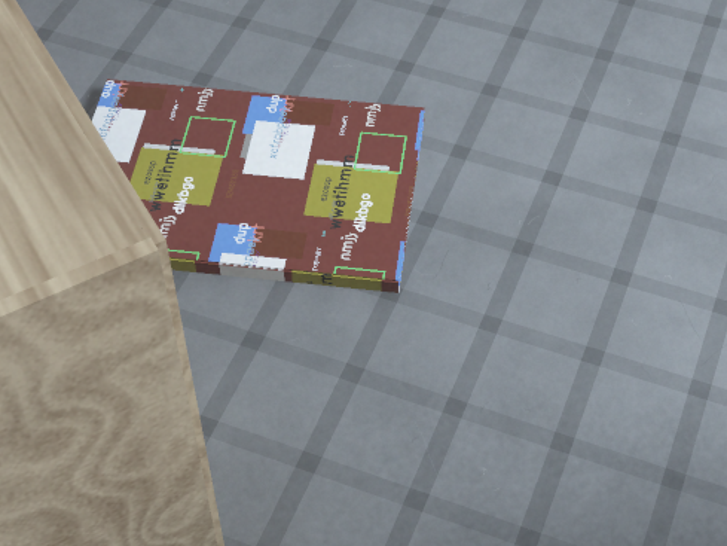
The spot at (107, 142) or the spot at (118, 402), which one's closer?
The spot at (118, 402)

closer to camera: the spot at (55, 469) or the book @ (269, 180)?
The spot at (55, 469)

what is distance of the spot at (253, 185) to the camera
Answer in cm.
Around 74.7 cm

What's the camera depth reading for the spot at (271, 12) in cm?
Around 85.3 cm

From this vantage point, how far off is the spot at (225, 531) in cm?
Around 62.5 cm

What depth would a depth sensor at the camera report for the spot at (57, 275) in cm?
Around 37.1 cm

